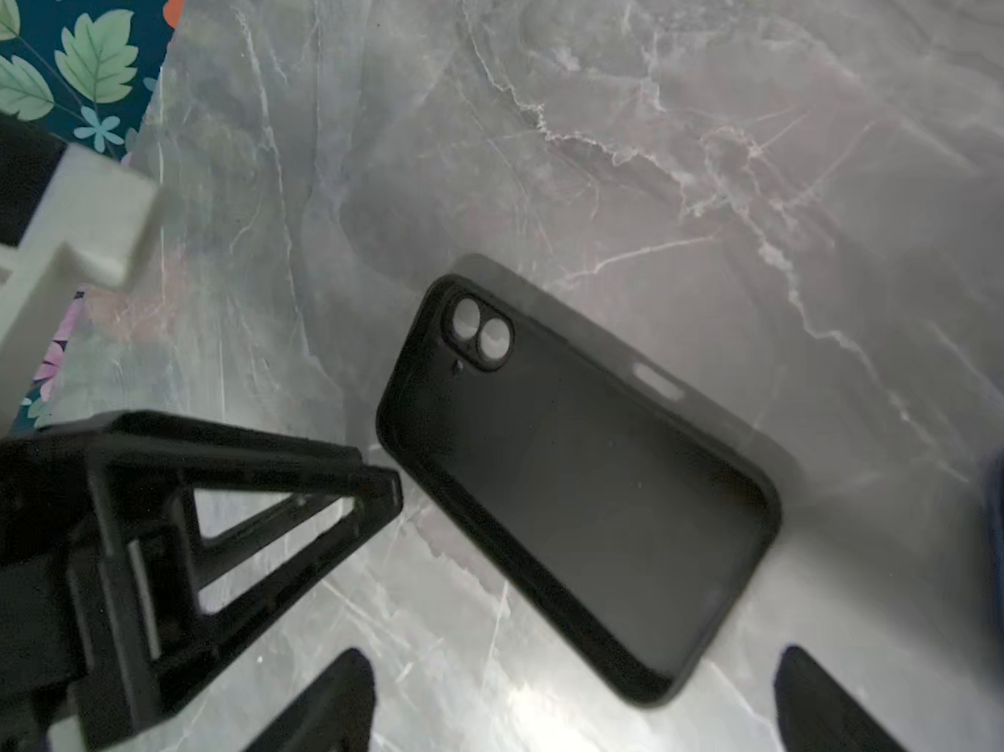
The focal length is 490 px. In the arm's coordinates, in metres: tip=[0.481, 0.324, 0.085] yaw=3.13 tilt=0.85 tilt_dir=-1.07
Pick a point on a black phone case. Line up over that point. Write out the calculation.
Black phone case: at (620, 514)
Spot straight below the gripper: (662, 619)
Error right in the image: about -0.011 m
Error up in the image: about 0.029 m
Image right, in the arm's axes = (cos(yaw), sin(yaw)) = (cos(3.13), sin(3.13)) = (-1.000, 0.012)
Image up, in the arm's axes = (-sin(yaw), cos(yaw)) = (-0.012, -1.000)
Move = error right * image right + error up * image up = -0.011 * (-1.000, 0.012) + 0.029 * (-0.012, -1.000) = (0.011, -0.029) m
Target = tip + move = (0.481, 0.324) + (0.011, -0.029) = (0.492, 0.295) m
Distance to move = sqrt(0.011^2 + (-0.029)^2) = 0.031 m
Lined up already (within 0.02 m)? 0.031 >= 0.02, so no
